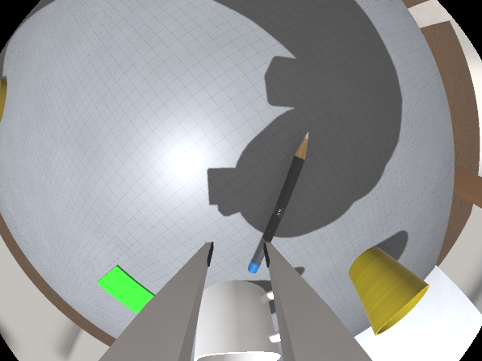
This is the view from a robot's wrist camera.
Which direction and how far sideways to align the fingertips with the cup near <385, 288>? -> Right by 0.151 m
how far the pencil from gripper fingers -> 0.047 m
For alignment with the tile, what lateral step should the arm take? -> Left by 0.150 m
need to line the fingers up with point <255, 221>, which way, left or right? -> Right
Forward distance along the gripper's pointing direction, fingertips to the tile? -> 0.031 m
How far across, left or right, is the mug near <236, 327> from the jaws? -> Left by 0.002 m
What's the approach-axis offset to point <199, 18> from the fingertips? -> 0.027 m
